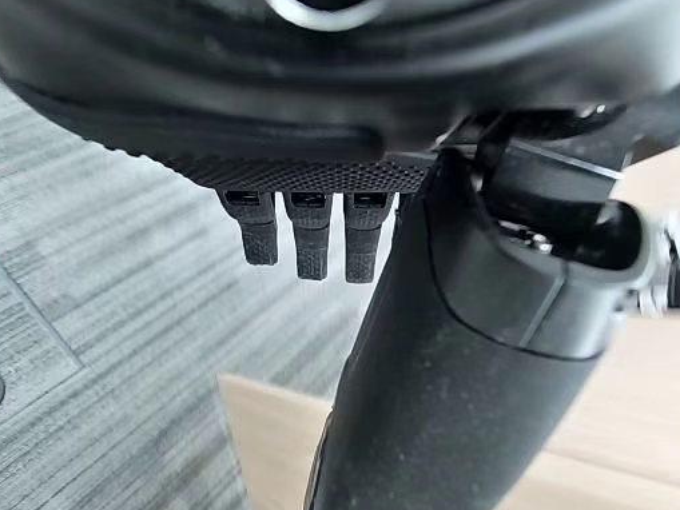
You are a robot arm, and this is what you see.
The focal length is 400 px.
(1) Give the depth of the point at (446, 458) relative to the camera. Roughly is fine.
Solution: 7 centimeters
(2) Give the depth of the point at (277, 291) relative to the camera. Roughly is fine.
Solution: 77 centimeters
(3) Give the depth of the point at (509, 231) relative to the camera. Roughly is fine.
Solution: 6 centimeters
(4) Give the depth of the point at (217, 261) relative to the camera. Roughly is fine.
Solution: 69 centimeters
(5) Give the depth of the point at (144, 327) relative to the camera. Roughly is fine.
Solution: 61 centimeters
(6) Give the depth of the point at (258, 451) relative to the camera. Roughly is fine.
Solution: 65 centimeters
